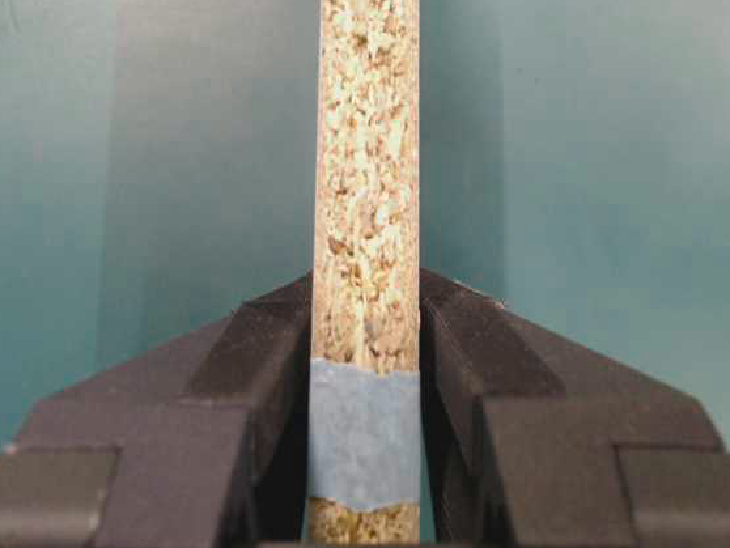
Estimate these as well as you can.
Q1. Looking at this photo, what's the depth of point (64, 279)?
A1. 18.3 centimeters

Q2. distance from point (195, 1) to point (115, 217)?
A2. 5.6 centimeters

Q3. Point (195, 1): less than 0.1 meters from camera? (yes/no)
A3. no

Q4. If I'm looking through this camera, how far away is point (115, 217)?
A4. 18.6 centimeters

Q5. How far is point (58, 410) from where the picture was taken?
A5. 8.2 centimeters

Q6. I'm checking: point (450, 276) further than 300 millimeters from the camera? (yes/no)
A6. no

